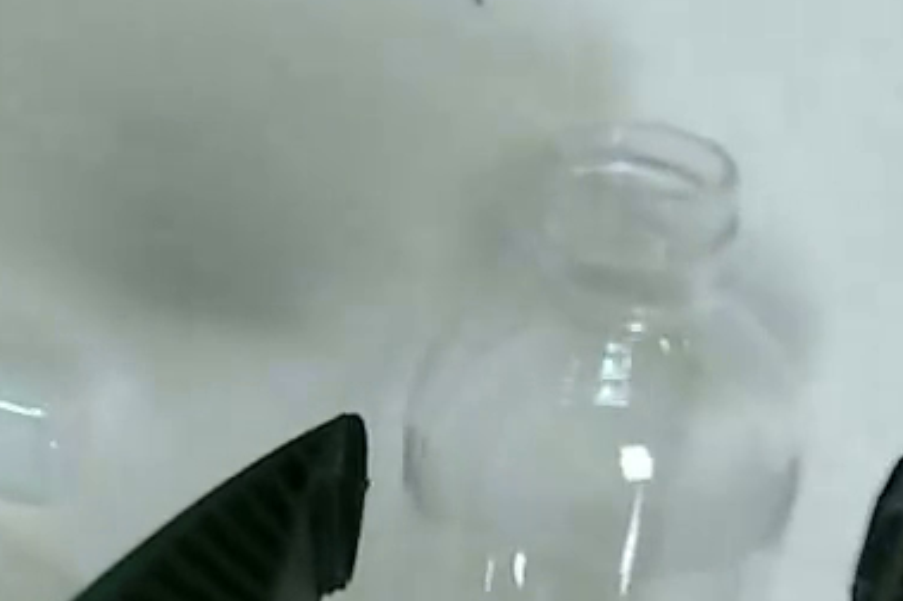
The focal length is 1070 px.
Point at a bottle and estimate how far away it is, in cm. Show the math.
Position in the image: (603, 420)
Endpoints: (412, 511), (780, 536)
Apparent size = √((780 - 412)² + (536 - 511)²) = 369 px
Actual size ≈ 5.0 cm
Depth = focal length × actual size / apparent size = 1070 × 5.0 / 369 = 14.5 cm
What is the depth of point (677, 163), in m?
0.124
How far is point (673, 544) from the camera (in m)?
0.147
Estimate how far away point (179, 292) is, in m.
0.139
